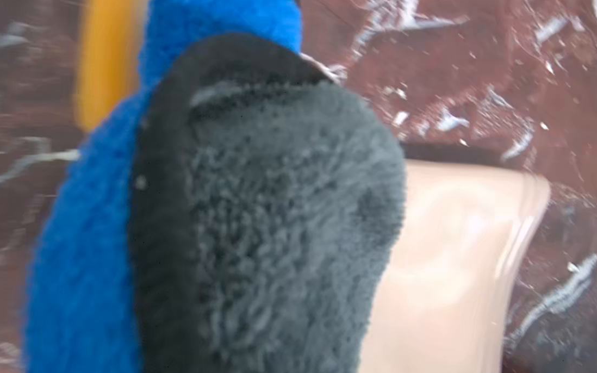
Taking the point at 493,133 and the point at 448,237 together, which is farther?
the point at 493,133

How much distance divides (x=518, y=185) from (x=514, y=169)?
20mm

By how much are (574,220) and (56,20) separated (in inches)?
14.48

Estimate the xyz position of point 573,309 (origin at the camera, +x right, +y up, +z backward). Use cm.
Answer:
(20.0, -8.7, -31.4)

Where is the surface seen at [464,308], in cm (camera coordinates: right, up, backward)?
(10.4, -7.5, -26.2)

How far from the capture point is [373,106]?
0.238 meters

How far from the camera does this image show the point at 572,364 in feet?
1.029

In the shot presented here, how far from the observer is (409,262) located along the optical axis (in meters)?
0.241

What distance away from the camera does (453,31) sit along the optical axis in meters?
0.266

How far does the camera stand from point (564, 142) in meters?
0.311

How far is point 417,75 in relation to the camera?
253mm

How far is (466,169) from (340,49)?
0.359 feet

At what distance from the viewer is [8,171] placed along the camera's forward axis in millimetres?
149

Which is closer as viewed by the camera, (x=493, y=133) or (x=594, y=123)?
(x=493, y=133)

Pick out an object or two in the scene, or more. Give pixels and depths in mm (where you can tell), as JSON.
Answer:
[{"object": "boot", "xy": [447, 292], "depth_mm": 255}, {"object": "cloth", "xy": [219, 235]}]

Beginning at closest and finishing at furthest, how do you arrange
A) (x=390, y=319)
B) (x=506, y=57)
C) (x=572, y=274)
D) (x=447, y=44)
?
(x=390, y=319) → (x=447, y=44) → (x=506, y=57) → (x=572, y=274)

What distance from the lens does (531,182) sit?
10.97 inches

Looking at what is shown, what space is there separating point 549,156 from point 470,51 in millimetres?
99
